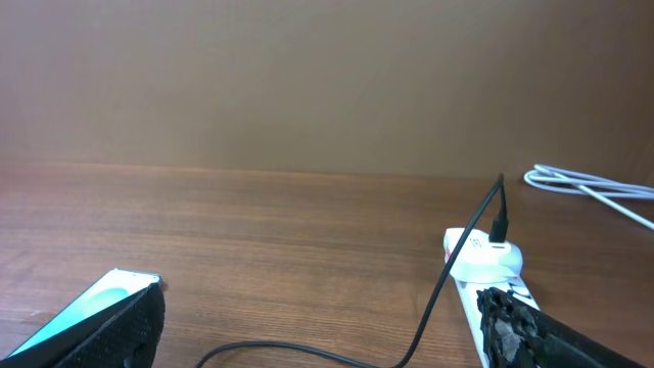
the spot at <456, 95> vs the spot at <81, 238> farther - the spot at <456, 95>
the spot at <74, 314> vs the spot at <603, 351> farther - the spot at <74, 314>
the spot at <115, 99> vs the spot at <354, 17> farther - the spot at <115, 99>
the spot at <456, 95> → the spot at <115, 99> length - 0.63m
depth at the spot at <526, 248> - 0.43m
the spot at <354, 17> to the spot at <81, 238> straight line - 0.51m
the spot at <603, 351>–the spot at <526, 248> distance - 0.43m
